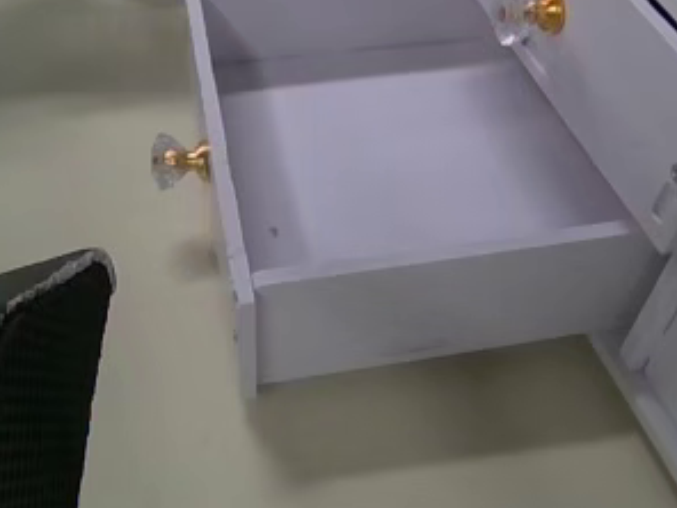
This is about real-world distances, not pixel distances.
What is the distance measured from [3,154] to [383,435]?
171 millimetres

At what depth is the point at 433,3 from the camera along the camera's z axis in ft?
1.098

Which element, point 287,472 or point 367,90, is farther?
point 367,90

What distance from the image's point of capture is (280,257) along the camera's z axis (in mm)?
286

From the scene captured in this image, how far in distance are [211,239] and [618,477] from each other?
148 mm

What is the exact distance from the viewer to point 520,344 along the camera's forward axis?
11.40 inches

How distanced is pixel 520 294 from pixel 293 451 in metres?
0.078

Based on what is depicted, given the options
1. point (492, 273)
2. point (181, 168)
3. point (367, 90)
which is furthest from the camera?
point (367, 90)

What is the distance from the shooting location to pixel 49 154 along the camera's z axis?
32.5 cm

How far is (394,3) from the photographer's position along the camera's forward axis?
1.086 ft

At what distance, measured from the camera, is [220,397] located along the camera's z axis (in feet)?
0.879

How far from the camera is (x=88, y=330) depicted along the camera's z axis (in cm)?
9.4

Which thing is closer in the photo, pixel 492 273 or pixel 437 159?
pixel 492 273

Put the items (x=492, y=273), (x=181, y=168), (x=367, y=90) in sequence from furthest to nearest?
1. (x=367, y=90)
2. (x=181, y=168)
3. (x=492, y=273)

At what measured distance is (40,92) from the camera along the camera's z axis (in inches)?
13.58

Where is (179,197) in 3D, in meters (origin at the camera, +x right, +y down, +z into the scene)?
(-0.056, -0.020, 0.316)

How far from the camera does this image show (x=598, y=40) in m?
0.237

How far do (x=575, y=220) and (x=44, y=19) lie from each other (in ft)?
0.768

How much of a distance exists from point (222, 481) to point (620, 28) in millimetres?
161

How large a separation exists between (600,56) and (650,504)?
0.418 ft

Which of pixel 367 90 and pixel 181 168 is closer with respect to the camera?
pixel 181 168

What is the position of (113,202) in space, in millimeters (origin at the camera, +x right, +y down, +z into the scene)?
(-78, -18, 312)

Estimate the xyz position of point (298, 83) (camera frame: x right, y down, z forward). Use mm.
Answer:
(-15, -64, 334)
